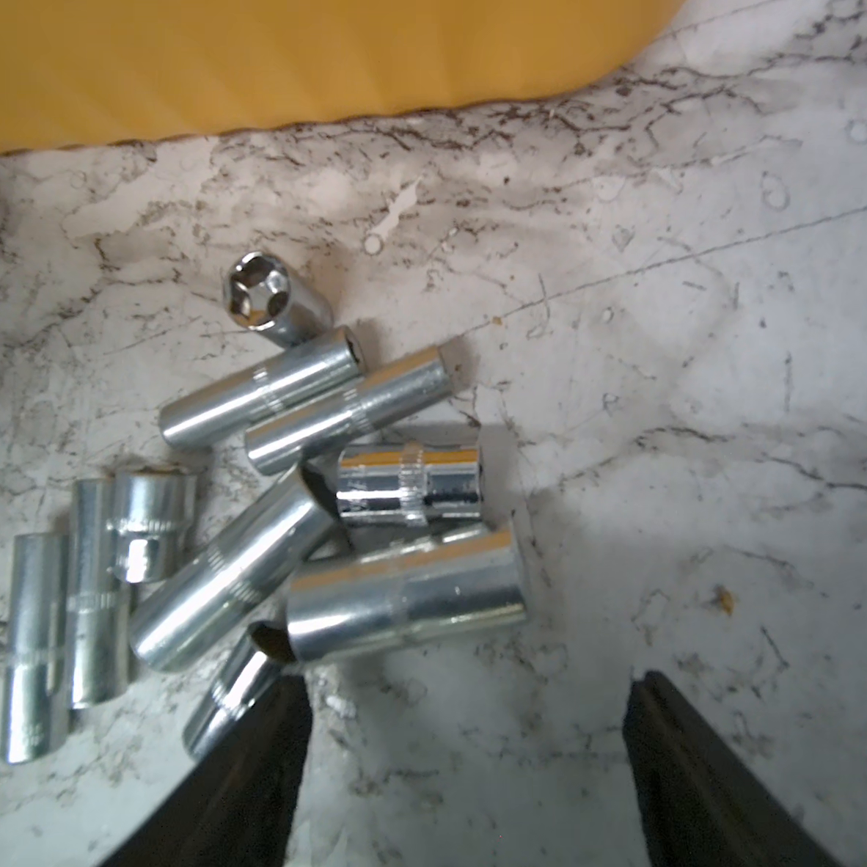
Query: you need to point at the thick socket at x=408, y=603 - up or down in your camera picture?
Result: Up, toward the thick socket at x=408, y=603.
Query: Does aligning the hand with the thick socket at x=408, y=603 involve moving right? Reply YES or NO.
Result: NO
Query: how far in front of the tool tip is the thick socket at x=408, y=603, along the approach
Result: Roughly 0.9 centimetres.
